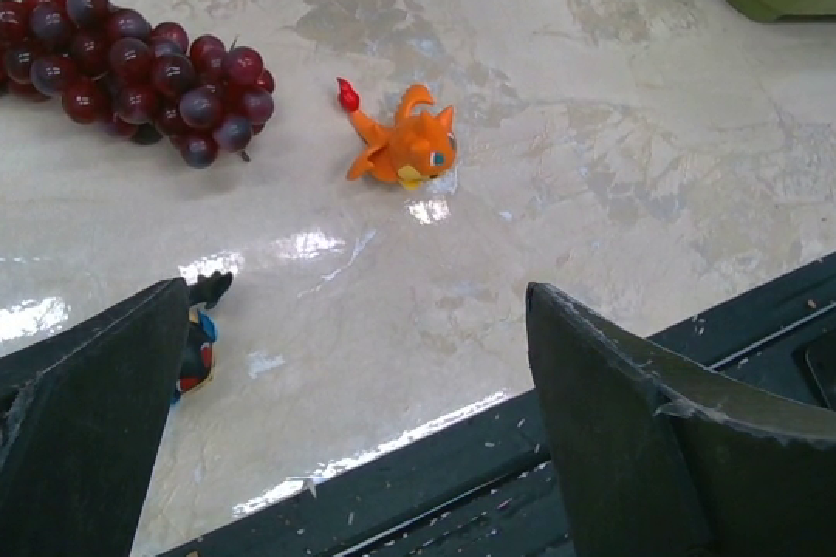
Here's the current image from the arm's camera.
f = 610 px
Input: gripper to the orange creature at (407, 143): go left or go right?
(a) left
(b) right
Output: (b)
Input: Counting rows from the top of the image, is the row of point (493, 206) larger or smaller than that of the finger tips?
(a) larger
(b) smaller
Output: (b)
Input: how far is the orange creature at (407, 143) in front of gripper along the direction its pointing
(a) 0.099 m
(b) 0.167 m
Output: (b)
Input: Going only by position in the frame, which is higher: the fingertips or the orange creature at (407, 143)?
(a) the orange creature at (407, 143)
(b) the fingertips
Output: (a)
